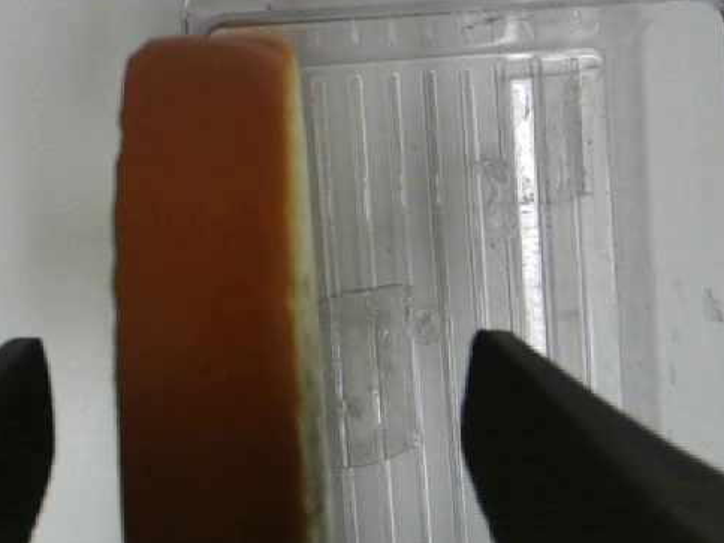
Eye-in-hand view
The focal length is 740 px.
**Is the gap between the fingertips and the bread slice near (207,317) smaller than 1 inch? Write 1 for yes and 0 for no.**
0

